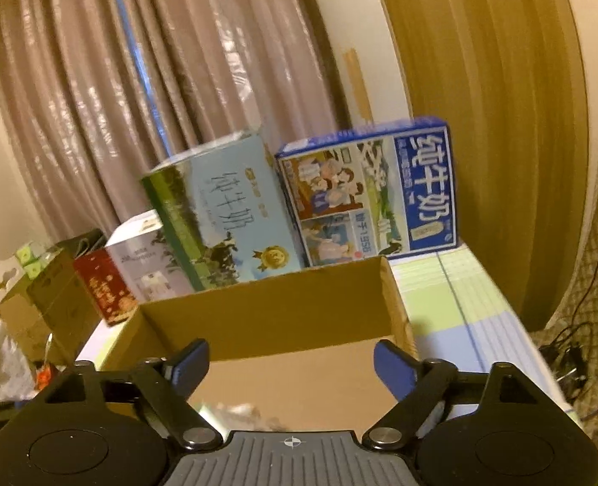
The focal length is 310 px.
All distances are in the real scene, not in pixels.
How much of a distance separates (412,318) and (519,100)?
20.12 inches

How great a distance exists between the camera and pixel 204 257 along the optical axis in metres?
0.527

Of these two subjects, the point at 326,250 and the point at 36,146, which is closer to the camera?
the point at 326,250

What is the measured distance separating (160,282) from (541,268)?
0.928 metres

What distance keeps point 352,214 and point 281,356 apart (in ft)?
0.843

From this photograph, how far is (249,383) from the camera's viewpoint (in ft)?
1.299

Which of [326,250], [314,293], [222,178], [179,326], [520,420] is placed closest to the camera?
[520,420]

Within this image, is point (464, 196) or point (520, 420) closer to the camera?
point (520, 420)

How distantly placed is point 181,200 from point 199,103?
0.989 meters

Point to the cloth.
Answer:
(238,412)

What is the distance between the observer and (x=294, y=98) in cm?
129.6

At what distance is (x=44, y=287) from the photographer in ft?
3.098

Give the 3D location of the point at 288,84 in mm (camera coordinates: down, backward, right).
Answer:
(-697, -1270, -44)

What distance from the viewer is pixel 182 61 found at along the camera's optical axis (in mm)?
1164

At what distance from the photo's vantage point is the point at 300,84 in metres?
1.260

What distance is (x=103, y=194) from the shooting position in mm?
1416

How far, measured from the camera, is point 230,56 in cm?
115.1

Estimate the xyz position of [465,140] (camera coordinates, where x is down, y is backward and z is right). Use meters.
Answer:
(-0.206, -0.539, 0.326)
